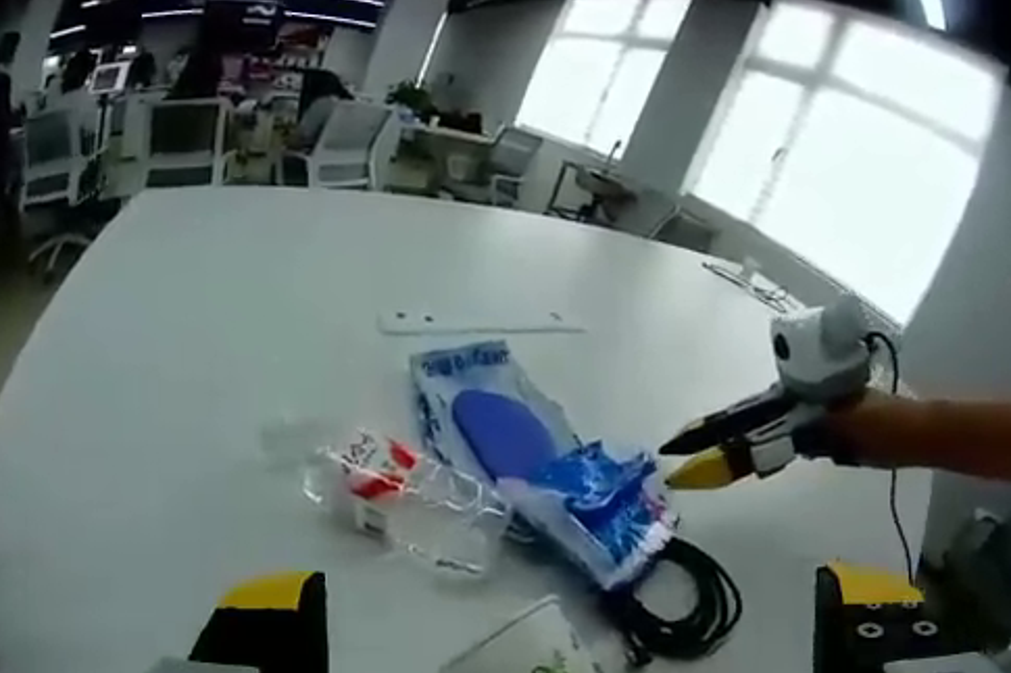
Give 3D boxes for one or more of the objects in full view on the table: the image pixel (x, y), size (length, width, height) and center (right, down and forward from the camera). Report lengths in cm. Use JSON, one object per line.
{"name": "clear plastic bottle", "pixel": [451, 521], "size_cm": [16.9, 4.0, 5.5], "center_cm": [-8.5, 9.5, 24.9]}

